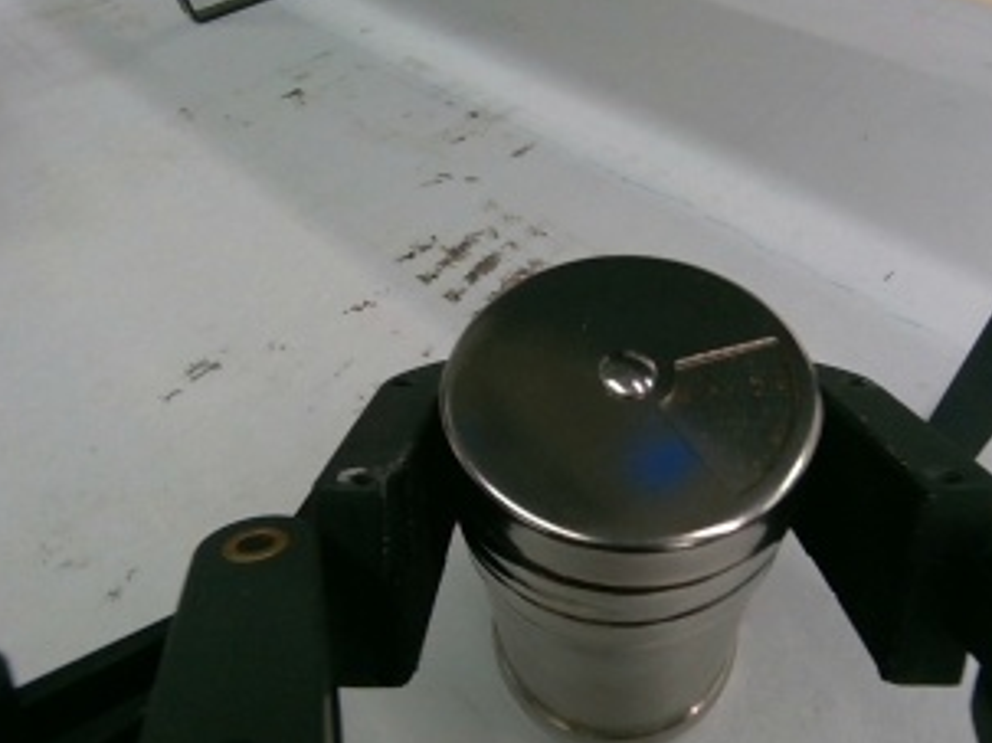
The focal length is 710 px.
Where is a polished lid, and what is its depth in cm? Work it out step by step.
Position in the image: (630, 407)
Edge pixels: (443, 405), (816, 405)
Apparent size = 816 - 443 = 373 px
True size ≈ 4.1 cm
Distance from the camera = focal length * true size / apparent size = 710 * 4.1 / 373 = 7.8 cm
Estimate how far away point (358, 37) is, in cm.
31.4
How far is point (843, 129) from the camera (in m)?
0.25
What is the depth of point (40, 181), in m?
0.25
